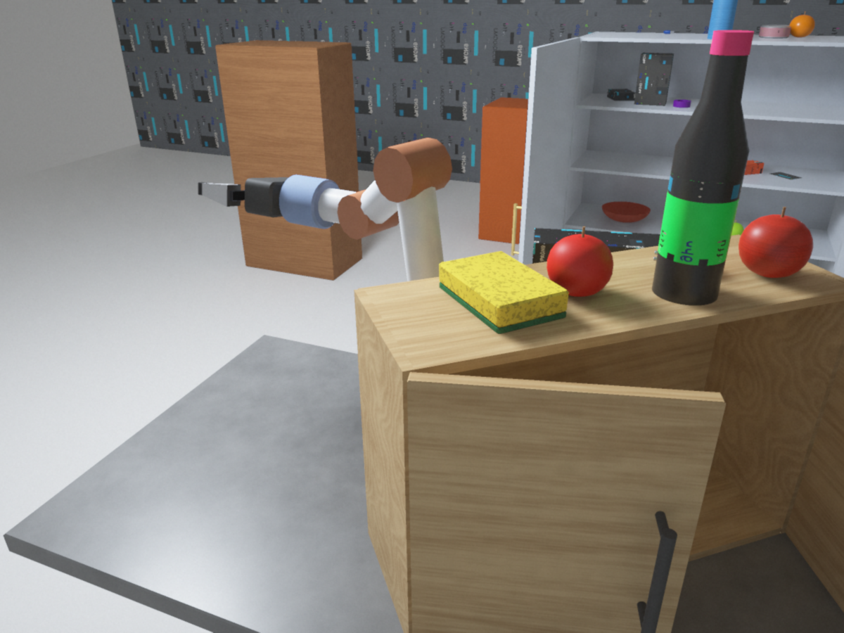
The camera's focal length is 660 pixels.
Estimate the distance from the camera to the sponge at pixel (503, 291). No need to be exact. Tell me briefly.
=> Maybe 0.57 m.
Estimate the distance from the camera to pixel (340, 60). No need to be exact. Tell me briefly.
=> Maybe 2.76 m.
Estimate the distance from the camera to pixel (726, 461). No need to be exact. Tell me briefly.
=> Maybe 0.85 m.
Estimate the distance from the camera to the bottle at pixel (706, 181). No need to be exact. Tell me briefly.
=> Maybe 0.56 m.
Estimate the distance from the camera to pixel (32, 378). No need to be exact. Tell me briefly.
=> Maybe 2.29 m.
